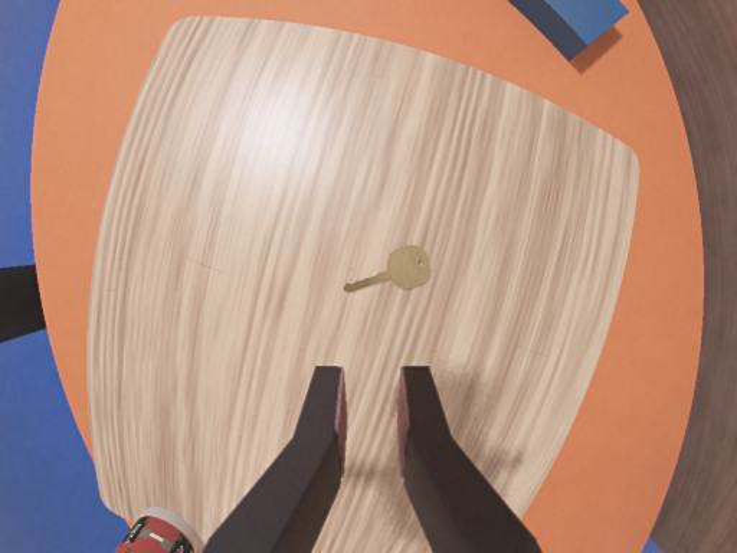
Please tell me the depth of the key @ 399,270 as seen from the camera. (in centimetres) approximately 21.9 centimetres
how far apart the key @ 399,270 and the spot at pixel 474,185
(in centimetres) approximately 7.9 centimetres
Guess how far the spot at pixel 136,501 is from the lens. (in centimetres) approximately 23.2 centimetres
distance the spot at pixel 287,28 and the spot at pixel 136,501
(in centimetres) approximately 45.2 centimetres
